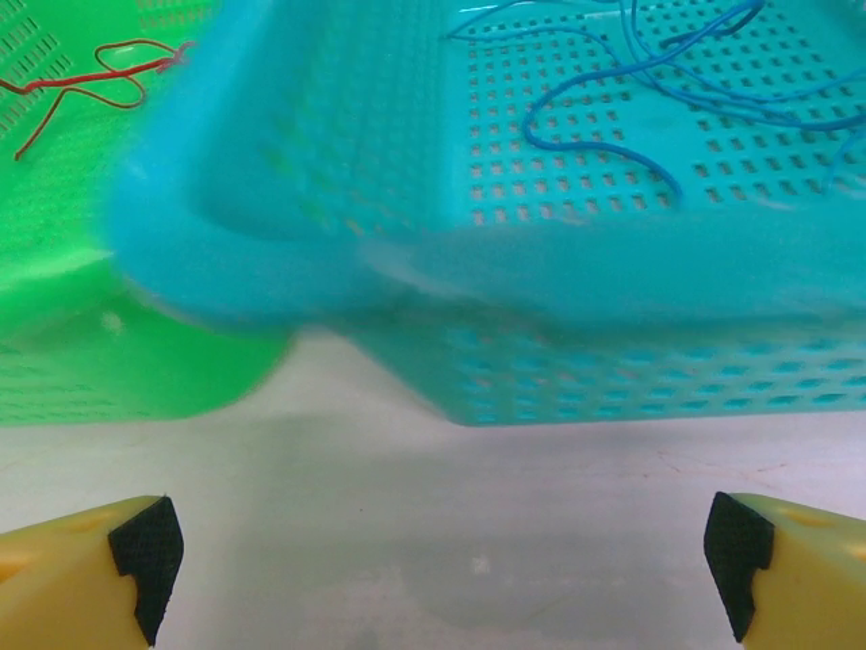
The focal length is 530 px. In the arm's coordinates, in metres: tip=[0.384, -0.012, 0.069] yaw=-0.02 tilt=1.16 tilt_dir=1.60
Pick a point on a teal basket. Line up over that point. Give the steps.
Teal basket: at (666, 321)
Spot straight below the gripper: (473, 600)
Gap right in the image: about 0.031 m
Gap up in the image: about 0.002 m
Image right, in the arm's axes = (cos(yaw), sin(yaw)) = (cos(-0.02), sin(-0.02)) = (1.000, -0.020)
Image up, in the arm's axes = (-sin(yaw), cos(yaw)) = (0.020, 1.000)
Move = gap right * image right + gap up * image up = 0.031 * (1.000, -0.020) + 0.002 * (0.020, 1.000) = (0.031, 0.001) m
Goal = tip + move = (0.384, -0.012) + (0.031, 0.001) = (0.415, -0.011) m
Length of the move = sqrt(0.031^2 + 0.001^2) = 0.031 m
Lined up before moving (within 0.02 m)? 0.031 >= 0.02, so no
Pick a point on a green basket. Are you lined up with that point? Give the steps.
Green basket: at (88, 355)
Spot straight below the gripper: (473, 600)
Gap right in the image: about -0.079 m
Gap up in the image: about 0.038 m
Image right, in the arm's axes = (cos(yaw), sin(yaw)) = (cos(-0.02), sin(-0.02)) = (1.000, -0.020)
Image up, in the arm's axes = (-sin(yaw), cos(yaw)) = (0.020, 1.000)
Move = gap right * image right + gap up * image up = -0.079 * (1.000, -0.020) + 0.038 * (0.020, 1.000) = (-0.078, 0.040) m
Goal = tip + move = (0.384, -0.012) + (-0.078, 0.040) = (0.306, 0.028) m
Length of the move = sqrt((-0.078)^2 + 0.040^2) = 0.088 m
Lined up (within 0.02 m)? 0.088 >= 0.02, so no
